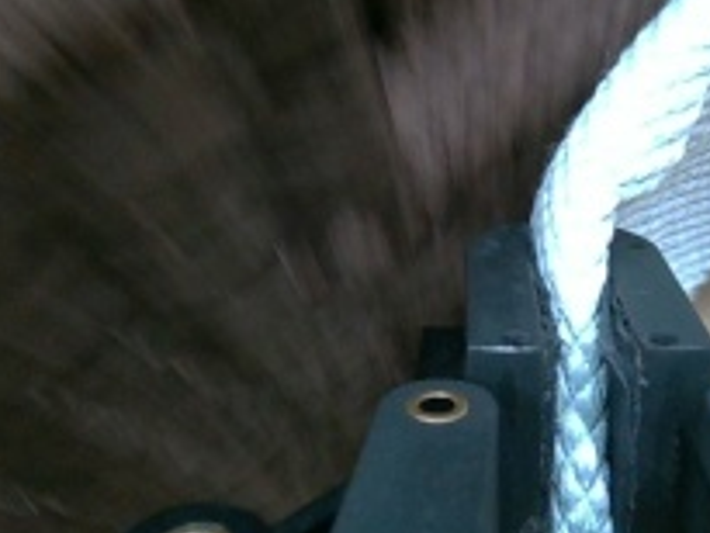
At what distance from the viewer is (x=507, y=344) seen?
0.07 meters

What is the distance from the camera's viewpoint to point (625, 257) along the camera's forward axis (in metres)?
0.09

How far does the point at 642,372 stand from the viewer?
0.235ft

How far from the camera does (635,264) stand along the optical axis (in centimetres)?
8.8

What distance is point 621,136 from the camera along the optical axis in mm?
89

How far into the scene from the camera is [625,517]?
0.08m

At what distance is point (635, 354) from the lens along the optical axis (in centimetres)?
7.3

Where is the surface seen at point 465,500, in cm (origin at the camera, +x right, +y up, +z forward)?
(0.9, -1.8, 5.8)

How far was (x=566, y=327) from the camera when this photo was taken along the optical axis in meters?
0.09

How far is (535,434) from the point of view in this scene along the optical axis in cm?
7.6
